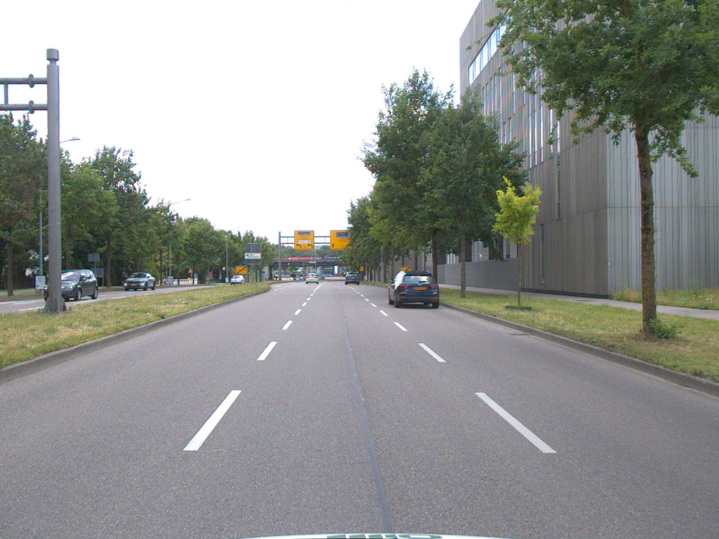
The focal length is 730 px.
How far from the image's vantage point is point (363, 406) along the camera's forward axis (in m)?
8.05

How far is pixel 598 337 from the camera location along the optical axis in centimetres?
1413

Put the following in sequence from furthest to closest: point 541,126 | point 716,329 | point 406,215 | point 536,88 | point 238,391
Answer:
point 541,126 > point 406,215 > point 716,329 > point 536,88 > point 238,391

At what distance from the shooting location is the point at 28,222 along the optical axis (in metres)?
44.6

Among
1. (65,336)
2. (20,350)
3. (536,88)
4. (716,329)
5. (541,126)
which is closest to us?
(20,350)

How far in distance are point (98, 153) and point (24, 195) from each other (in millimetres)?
20823

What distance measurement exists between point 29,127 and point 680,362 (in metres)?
44.0

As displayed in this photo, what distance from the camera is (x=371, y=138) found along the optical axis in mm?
42144

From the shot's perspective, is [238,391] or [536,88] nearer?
[238,391]

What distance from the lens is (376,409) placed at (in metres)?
7.77

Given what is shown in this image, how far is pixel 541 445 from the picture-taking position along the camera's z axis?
633 cm

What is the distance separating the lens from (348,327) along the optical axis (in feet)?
61.5

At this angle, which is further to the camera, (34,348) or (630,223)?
(630,223)

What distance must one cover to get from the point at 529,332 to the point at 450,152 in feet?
59.7

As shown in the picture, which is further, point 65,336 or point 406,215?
point 406,215

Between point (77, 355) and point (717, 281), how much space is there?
1238 inches

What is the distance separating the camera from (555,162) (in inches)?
1669

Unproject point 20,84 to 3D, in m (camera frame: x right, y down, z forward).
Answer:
(-9.45, -4.92, 20.02)

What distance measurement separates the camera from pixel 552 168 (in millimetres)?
42987

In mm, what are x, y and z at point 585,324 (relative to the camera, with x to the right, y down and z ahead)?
(5773, 1334, 18691)

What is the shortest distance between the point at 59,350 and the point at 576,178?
106 ft

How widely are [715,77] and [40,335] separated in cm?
1290

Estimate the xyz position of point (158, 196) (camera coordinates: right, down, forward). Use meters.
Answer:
(-21.20, -7.33, 76.10)
